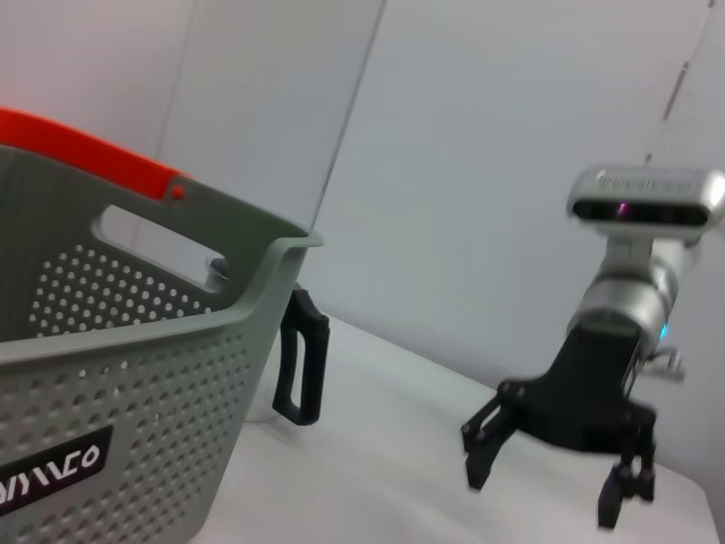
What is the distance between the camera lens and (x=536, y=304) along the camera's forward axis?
35.36 inches

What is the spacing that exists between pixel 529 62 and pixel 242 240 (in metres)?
0.58

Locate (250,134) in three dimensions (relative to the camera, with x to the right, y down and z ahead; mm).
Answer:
(-113, -156, 752)

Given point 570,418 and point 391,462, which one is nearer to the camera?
point 570,418

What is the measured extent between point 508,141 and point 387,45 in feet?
0.68

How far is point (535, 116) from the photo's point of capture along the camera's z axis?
87.2 cm

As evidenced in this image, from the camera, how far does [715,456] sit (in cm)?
84.0

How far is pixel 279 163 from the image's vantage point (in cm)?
83.0

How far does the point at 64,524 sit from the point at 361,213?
0.73m

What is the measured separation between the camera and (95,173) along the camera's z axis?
46.5 centimetres

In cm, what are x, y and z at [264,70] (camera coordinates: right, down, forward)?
(-9.5, -21.7, 72.9)

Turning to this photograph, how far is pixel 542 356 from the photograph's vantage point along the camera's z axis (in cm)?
90.4

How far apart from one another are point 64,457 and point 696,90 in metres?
0.80

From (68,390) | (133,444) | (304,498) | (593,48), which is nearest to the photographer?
(68,390)

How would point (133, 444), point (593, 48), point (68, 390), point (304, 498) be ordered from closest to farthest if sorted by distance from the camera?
1. point (68, 390)
2. point (133, 444)
3. point (304, 498)
4. point (593, 48)

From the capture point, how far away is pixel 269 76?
74.1 centimetres

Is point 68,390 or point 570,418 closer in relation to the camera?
point 68,390

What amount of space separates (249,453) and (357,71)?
0.57 meters

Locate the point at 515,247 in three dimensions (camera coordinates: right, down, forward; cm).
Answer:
(20.9, -3.8, 89.8)

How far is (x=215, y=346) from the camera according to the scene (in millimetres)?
326

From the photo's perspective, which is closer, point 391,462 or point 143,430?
point 143,430

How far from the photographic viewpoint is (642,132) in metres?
0.83

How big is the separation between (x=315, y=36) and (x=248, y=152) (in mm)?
158
